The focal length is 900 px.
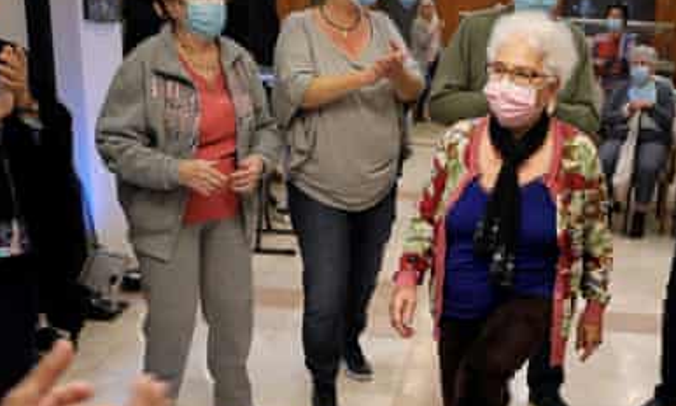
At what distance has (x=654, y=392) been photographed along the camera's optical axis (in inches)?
139

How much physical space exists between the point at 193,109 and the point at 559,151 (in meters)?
1.17

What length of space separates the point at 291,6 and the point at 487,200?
858 cm

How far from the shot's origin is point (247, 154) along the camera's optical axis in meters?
3.10

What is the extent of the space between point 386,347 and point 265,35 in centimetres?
412

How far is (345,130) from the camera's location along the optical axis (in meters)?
3.15

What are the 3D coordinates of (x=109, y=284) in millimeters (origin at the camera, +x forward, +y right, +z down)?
(4489, -1086, 404)

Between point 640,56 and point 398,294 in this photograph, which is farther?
point 640,56

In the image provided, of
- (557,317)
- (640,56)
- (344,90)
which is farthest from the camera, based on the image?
(640,56)

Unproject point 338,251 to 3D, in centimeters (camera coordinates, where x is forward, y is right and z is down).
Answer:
(323, 1, 18)

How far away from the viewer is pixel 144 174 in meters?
2.86

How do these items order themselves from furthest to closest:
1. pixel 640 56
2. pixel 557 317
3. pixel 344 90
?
pixel 640 56 → pixel 344 90 → pixel 557 317

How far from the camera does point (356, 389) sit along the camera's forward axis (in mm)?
3670

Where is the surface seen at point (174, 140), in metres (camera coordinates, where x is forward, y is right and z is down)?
(2.94, -0.50, -0.19)

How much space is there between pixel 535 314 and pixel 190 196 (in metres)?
1.22

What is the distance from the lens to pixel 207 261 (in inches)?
125

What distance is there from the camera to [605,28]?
1011 cm

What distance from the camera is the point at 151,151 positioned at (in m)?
2.90

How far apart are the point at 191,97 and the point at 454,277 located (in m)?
1.05

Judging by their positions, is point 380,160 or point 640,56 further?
point 640,56

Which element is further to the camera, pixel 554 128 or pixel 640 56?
pixel 640 56

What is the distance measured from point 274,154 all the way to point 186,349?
0.73 m

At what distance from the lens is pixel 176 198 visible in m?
2.98
